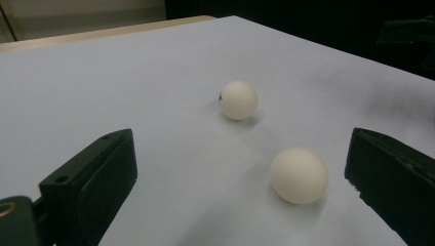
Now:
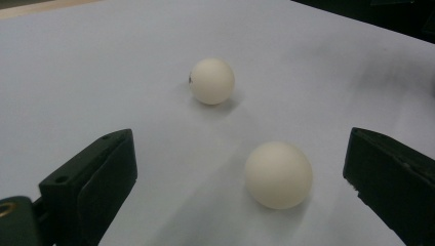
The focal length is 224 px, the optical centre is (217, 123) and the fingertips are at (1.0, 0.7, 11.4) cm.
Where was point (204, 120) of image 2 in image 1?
[230, 132]
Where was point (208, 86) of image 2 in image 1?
[236, 103]
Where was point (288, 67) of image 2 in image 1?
[303, 93]
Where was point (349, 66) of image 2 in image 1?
[358, 95]
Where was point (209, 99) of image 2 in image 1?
[236, 115]
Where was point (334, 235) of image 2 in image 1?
[348, 229]
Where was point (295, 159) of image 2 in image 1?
[315, 161]
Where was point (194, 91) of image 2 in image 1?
[223, 107]
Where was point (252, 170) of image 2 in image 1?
[278, 169]
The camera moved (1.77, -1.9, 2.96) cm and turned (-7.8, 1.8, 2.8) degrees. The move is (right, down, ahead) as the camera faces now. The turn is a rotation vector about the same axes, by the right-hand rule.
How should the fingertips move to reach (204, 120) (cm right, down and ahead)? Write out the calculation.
Same point in image 1: (230, 132)
Lens distortion: small
Without the rotation = (230, 132) rotated by (7.8, -1.8, -2.8) degrees = (223, 101)
Disparity in x = 223 - 204 = 19 px
Pixels from centre = 223 - 217 = 6 px
Depth = (focal length * move right - pixels from centre * move ahead) / disparity = (224 * 1.77 - 6 * 2.96) / 19 = (396.48 - 17.76) / 19 = 378.72 / 19 = 19.9 cm
Right of the camera = (x - centre x) * depth / focal length = (204 - 217) * 19.9 / 224 = -1.2 cm
Down from the camera = (y - centre y) * depth / focal length = (120 - 123) * 19.9 / 224 = -0.3 cm
Offset = (right, down, depth) - fingertips = (-1.2, -0.3, 19.9) - (1.0, 0.7, 11.4) = (-2.2, -1.0, 8.5) cm
Between the fingers? no
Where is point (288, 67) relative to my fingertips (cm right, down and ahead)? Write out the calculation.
Same point in image 1: (303, 93)
Lens distortion: small
Without the rotation = (303, 93) rotated by (7.8, -1.8, -2.8) degrees = (295, 58)
Disparity in y = 58 - 67 = -9 px, too small to triangulate
Estimated depth ~ 26.4 cm
Right of the camera = (x - centre x) * depth / focal length = (288 - 217) * 26.4 / 224 = 8.4 cm
Down from the camera = (y - centre y) * depth / focal length = (67 - 123) * 26.4 / 224 = -6.6 cm
Offset = (right, down, depth) - fingertips = (8.4, -6.6, 26.4) - (1.0, 0.7, 11.4) = (7.4, -7.3, 15.0) cm
Between the fingers? no
